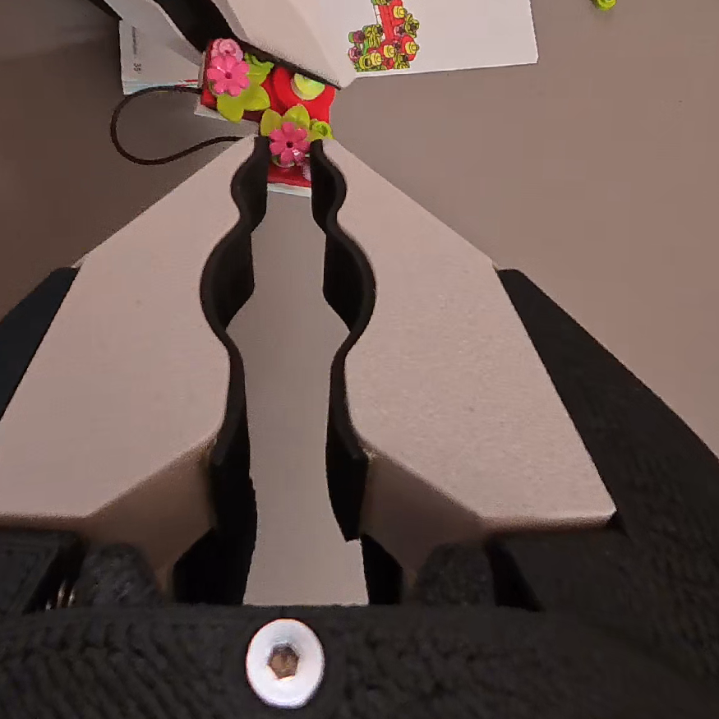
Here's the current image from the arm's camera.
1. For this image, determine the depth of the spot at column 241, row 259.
0.102m
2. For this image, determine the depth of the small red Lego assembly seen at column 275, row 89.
0.147m
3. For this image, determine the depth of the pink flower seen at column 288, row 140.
0.147m
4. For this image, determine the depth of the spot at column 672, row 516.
0.073m
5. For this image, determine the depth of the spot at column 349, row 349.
0.085m
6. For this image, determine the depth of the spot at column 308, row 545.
0.257m
